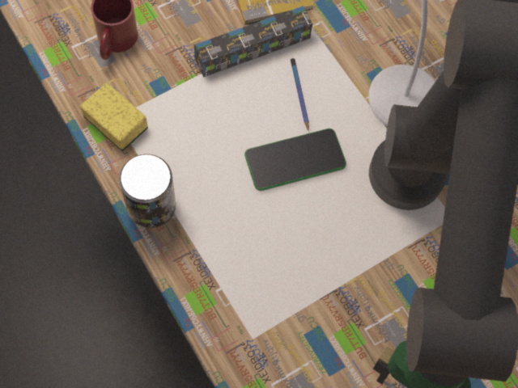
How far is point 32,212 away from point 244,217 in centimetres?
98.5

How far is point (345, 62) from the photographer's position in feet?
4.687

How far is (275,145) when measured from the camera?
135.9cm

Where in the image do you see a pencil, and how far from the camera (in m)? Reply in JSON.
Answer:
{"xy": [299, 94], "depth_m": 1.395}

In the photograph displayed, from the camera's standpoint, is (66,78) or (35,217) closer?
(66,78)

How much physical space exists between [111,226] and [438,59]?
100.9 centimetres

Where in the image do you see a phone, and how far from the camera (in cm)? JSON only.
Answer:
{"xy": [295, 159], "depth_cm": 135.1}

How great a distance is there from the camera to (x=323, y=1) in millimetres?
1471

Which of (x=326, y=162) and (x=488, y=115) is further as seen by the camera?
(x=326, y=162)

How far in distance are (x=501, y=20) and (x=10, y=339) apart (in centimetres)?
153.6

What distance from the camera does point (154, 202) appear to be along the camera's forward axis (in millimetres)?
1215

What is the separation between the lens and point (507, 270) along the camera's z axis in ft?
4.288

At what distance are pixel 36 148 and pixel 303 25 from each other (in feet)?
3.425

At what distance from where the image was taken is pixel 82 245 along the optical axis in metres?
2.125

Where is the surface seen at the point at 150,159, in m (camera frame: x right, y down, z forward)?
(-0.152, -0.048, 1.230)

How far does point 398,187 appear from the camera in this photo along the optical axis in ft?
4.304

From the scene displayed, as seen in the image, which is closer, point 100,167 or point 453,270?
point 453,270

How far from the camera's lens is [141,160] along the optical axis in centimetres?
122.9

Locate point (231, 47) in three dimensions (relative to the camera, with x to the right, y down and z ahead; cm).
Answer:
(-4.4, -23.0, 137.8)
